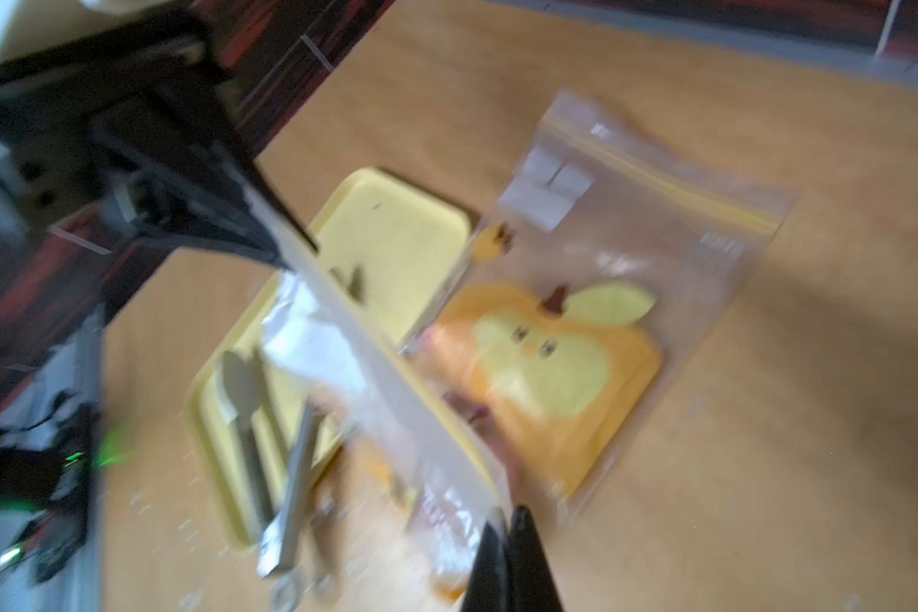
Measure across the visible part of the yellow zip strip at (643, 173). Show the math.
Actual span ≈ 15.5 cm
Edge pixels: (563, 139), (775, 231)
Apparent span = √((775 − 563)² + (231 − 139)²) = 231 px
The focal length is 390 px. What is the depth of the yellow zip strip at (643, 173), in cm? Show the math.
Depth = focal length × actual span ÷ apparent span = 390 × 15.5 ÷ 231 = 26.2 cm
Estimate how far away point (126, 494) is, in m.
0.412
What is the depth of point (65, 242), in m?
0.593
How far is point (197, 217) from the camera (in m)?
0.158
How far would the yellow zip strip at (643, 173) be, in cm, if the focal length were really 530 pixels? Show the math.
Depth = focal length × actual span ÷ apparent span = 530 × 15.5 ÷ 231 = 35.6 cm
